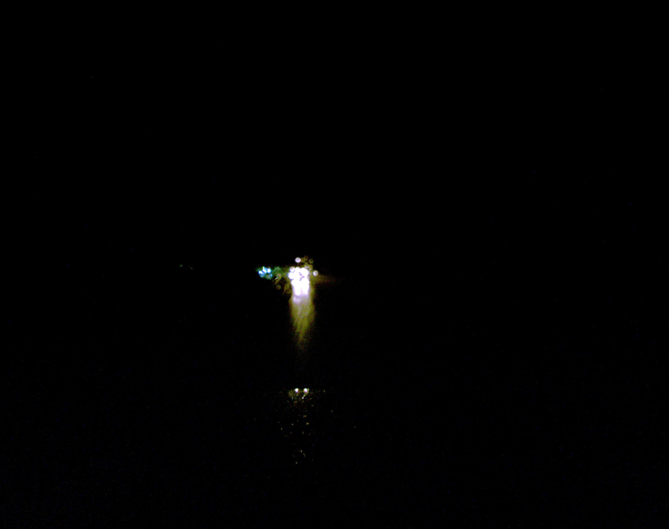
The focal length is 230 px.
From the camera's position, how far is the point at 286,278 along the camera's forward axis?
32.5 meters

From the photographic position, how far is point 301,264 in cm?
5609

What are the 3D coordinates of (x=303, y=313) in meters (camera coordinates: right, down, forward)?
(-1.14, 1.66, 8.35)

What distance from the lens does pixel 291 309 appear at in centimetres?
932

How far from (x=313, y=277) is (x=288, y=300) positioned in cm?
2058

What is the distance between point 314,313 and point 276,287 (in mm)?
9047

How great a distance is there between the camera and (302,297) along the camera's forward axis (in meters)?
12.9

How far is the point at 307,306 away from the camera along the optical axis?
9991 millimetres

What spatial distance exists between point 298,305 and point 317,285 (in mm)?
10380

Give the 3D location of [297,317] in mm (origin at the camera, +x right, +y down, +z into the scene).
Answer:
(-1254, 1660, 7754)

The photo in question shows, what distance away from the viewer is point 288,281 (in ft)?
86.5

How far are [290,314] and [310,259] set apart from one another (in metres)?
43.7

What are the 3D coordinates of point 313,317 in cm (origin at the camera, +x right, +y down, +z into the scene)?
(-73, 166, 785)

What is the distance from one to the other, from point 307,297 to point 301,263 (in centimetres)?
4527

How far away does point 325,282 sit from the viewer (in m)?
22.0

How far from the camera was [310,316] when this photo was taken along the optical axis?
308 inches

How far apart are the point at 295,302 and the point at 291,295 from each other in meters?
2.49

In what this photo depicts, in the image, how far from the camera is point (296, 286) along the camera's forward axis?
20.3m
